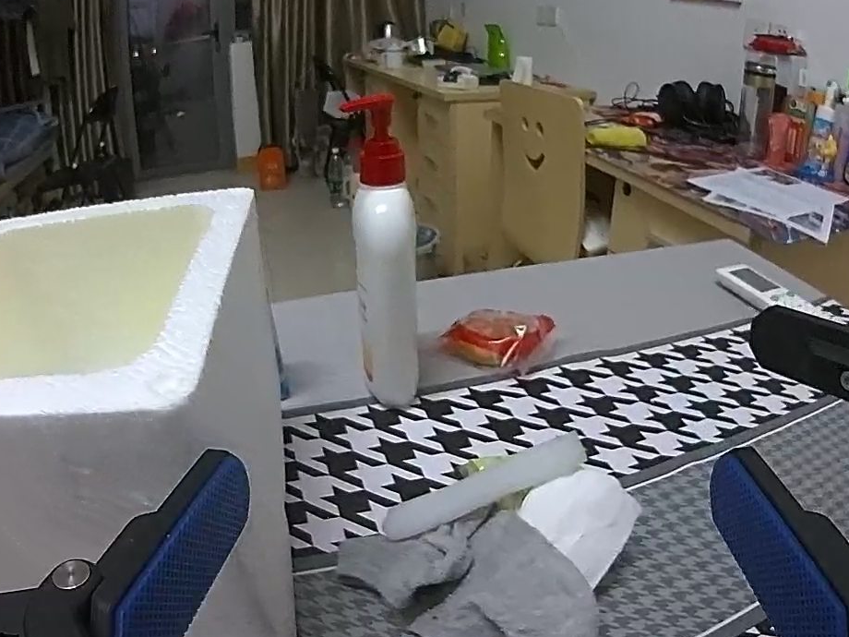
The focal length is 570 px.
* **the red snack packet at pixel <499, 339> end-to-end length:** 7.6 cm
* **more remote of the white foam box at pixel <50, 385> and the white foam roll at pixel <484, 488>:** the white foam roll
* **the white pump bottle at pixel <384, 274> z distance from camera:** 32.6 cm
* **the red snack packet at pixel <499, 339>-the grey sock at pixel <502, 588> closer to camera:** the grey sock
